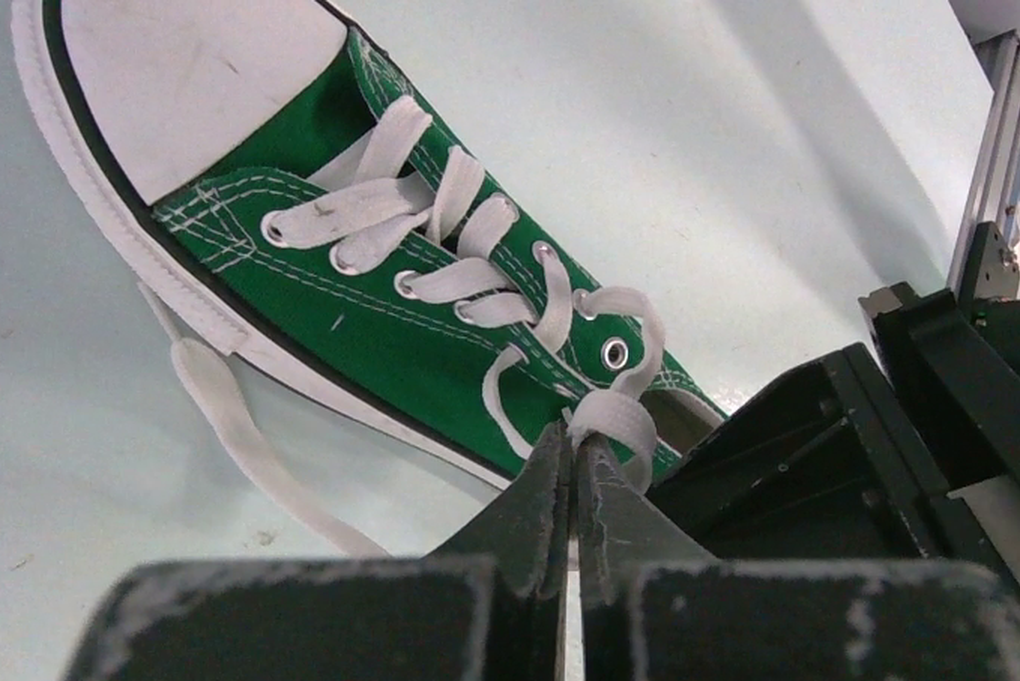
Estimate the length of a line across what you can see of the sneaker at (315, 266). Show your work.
Real span ≈ 10.3 cm
Edge pixels: (193, 396), (447, 127)
Span in pixels = √((447 - 193)² + (396 - 127)²) = 370 px
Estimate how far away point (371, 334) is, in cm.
17.7
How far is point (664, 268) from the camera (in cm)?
29.6
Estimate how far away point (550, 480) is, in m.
0.107
